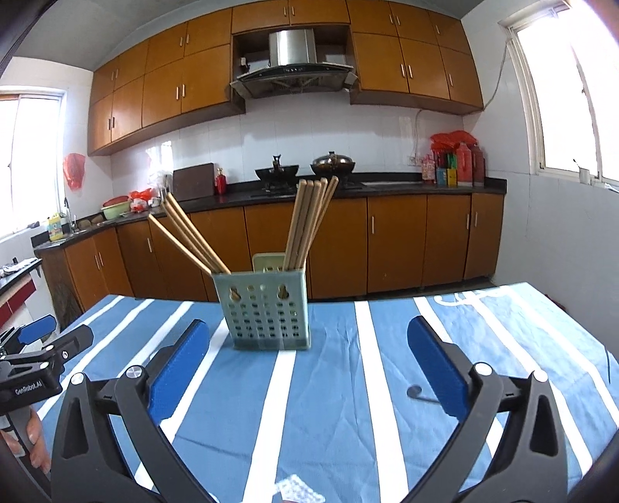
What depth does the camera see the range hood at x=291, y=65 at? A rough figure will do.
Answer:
The range from the camera to the range hood at x=291, y=65 is 48 inches.
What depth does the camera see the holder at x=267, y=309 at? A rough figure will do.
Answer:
The range from the camera to the holder at x=267, y=309 is 13 inches.
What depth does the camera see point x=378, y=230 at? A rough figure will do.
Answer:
The range from the camera to point x=378, y=230 is 58 inches.
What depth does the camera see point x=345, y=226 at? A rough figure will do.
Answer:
The range from the camera to point x=345, y=226 is 58 inches.
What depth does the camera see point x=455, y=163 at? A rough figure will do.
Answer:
The range from the camera to point x=455, y=163 is 63 inches.
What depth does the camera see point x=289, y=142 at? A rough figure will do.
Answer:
The range from the camera to point x=289, y=142 is 72 inches.
